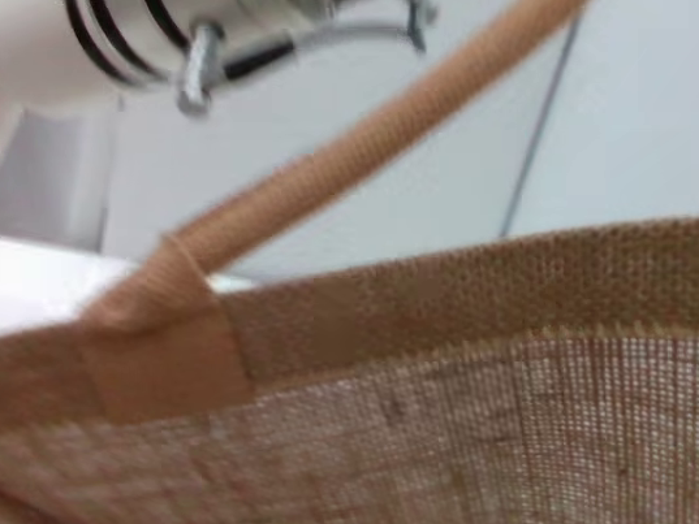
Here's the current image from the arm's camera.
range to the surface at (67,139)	0.72 meters
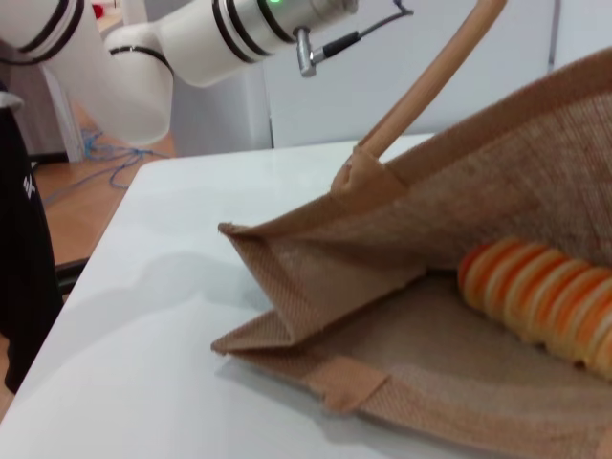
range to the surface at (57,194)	2.68 meters
